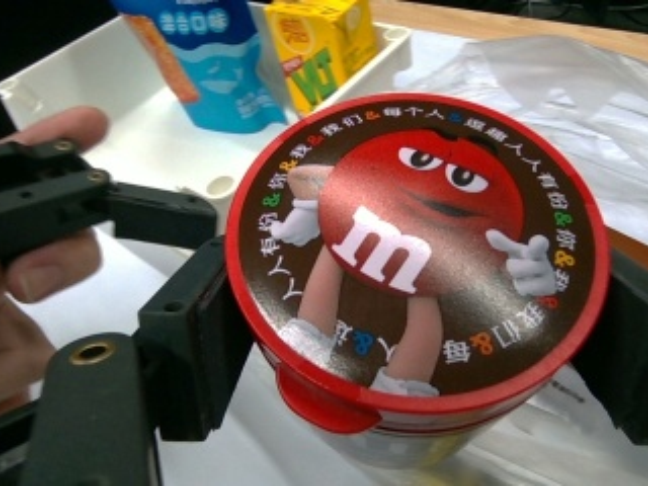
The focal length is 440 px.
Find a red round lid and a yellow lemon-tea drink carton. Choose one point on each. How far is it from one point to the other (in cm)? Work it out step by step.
Red round lid: pixel (420, 248), depth ≈ 7.7 cm
Yellow lemon-tea drink carton: pixel (325, 33), depth ≈ 29.1 cm
Offset in the image plane ≈ 14.4 cm
Depth offset = 29.1 − 7.7 = 21.4 cm
Total distance = √(offset in the image plane² + depth offset²) = √(14.4² + 21.4²) = 25.8 cm
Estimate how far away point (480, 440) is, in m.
0.209
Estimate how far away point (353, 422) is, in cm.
6.9
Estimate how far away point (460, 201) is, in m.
0.082
